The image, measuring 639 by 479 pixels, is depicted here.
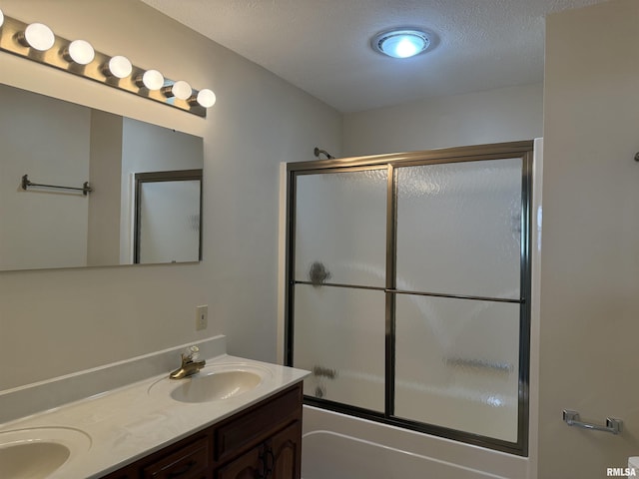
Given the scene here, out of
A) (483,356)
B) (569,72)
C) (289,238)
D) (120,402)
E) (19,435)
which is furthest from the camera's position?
(289,238)

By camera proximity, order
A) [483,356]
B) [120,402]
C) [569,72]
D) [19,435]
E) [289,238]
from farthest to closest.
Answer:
[289,238] → [483,356] → [569,72] → [120,402] → [19,435]

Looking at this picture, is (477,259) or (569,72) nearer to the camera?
(569,72)

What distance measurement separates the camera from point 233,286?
219 centimetres

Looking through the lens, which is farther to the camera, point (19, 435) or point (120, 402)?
point (120, 402)

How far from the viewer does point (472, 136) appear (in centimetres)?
278

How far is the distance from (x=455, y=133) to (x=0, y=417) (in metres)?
2.89

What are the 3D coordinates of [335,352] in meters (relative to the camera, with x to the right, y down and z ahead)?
(0.11, 0.73, 2.52)

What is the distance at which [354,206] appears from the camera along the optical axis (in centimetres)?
245

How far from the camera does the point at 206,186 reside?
201 centimetres

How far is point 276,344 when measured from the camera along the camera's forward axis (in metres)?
2.55

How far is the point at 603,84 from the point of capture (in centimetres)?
165

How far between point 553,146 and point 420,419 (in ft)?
5.18

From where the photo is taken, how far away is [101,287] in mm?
1550

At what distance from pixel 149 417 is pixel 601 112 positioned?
214 centimetres

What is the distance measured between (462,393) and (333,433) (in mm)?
808

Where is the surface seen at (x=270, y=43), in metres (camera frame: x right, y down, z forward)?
(-0.26, -1.04, 2.08)

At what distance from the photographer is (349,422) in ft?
7.65

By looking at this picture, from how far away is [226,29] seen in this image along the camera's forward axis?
193 centimetres

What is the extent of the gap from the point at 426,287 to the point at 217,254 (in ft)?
3.84

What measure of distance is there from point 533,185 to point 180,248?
172 centimetres

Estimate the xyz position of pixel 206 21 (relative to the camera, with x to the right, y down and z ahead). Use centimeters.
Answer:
(-54, -104, 185)
